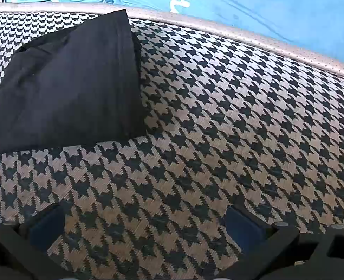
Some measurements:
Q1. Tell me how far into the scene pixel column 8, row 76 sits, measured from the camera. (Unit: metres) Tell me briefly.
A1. The distance between the lens and pixel column 8, row 76 is 0.291 m.

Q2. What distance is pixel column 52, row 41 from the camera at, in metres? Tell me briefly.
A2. In this image, the depth of pixel column 52, row 41 is roughly 0.328 m.

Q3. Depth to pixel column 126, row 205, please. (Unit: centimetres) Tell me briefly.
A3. Relative to the camera, pixel column 126, row 205 sits at a depth of 19.9 cm.

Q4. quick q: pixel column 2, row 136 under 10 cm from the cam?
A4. No

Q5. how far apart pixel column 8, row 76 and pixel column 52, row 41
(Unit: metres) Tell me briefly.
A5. Pixel column 8, row 76 and pixel column 52, row 41 sit about 0.082 m from each other.

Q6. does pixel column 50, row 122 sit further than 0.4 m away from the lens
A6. No

